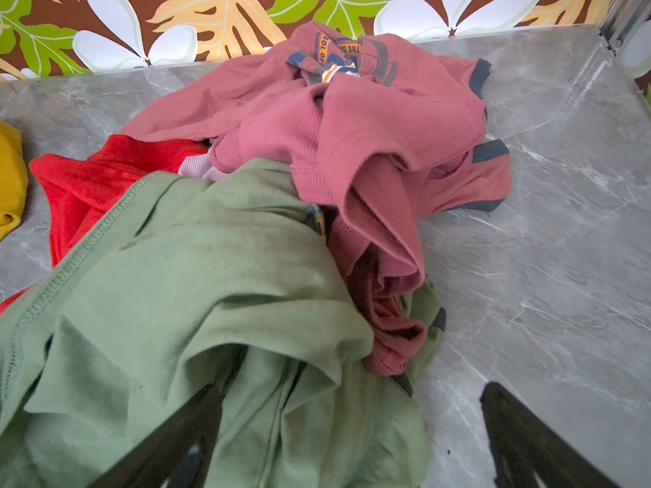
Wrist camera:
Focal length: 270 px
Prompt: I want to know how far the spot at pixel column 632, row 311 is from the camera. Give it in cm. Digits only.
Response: 19.7

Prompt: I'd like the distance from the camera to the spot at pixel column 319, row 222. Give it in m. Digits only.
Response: 0.157

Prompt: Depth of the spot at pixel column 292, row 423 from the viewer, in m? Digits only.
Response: 0.134

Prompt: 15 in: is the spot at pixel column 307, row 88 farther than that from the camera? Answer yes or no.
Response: No.

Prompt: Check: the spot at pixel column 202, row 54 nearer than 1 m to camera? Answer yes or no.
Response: Yes.

